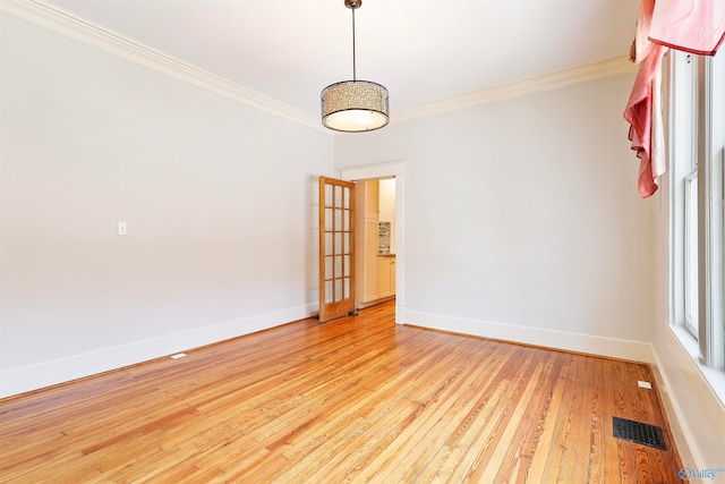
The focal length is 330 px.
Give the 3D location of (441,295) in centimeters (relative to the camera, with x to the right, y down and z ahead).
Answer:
(99, 67, 419)

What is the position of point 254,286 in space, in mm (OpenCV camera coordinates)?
(-1322, 540, 4082)

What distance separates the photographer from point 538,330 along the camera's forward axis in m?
3.55

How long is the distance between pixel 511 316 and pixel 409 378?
1.62 meters

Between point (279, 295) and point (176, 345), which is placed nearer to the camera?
point (176, 345)

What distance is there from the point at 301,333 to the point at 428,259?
1833 mm

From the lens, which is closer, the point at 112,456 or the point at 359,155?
the point at 112,456

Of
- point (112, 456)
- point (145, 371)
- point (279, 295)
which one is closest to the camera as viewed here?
point (112, 456)

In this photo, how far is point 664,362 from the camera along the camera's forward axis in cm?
234

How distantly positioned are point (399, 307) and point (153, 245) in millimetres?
2932

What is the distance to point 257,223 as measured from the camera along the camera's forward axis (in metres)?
4.12

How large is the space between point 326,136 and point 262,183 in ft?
4.74

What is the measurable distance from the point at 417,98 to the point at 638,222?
104 inches

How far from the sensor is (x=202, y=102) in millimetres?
3535

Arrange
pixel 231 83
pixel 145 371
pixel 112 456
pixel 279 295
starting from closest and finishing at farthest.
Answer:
pixel 112 456 → pixel 145 371 → pixel 231 83 → pixel 279 295

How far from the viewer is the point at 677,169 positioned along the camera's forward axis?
207cm

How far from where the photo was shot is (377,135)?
469 centimetres

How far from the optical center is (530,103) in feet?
11.9

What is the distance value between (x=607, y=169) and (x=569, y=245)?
79cm

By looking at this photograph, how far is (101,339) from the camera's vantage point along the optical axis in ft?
9.30

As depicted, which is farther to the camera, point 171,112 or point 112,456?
point 171,112

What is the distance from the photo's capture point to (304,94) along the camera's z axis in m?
4.02

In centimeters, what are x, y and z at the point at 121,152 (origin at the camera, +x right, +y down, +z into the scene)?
(-212, -79, 295)
